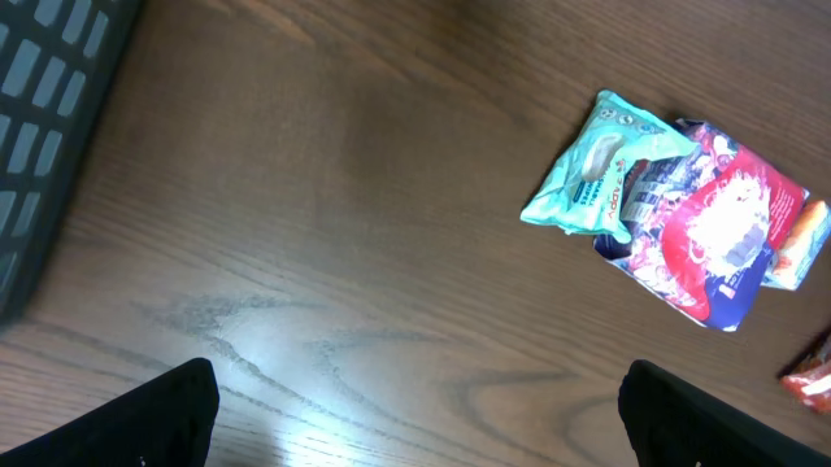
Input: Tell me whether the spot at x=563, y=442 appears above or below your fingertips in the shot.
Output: below
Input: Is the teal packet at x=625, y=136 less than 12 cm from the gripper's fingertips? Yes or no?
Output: no
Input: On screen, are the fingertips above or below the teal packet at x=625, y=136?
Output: below
